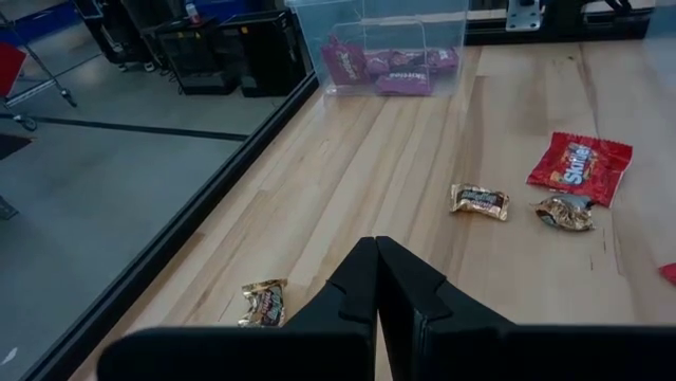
Compared with the red packet at pixel <583, 164>, does the purple packet at pixel <343, 56> need the focus ring turned more toward infinity?
Yes
Passing an item from the spot of the purple packet at pixel <343, 56> to the spot of the red packet at pixel <583, 164>, which image direction does it move: right or left?
Right
Which way should a wrist camera swing, right or left, to re-center its view from the purple packet at pixel <343, 56> to the red packet at pixel <583, 164>?
Right
